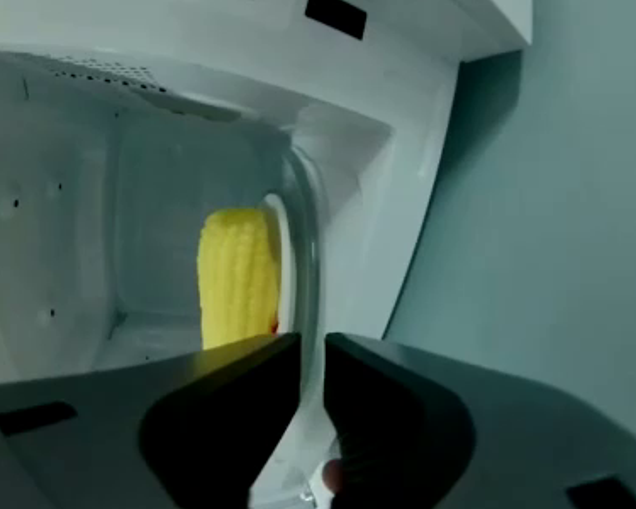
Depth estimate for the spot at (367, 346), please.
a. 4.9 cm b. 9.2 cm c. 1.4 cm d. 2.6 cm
b
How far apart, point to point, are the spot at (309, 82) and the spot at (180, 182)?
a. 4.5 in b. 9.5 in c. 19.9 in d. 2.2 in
b
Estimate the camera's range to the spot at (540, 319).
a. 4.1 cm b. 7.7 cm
b
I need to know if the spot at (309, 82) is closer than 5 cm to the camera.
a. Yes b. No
b
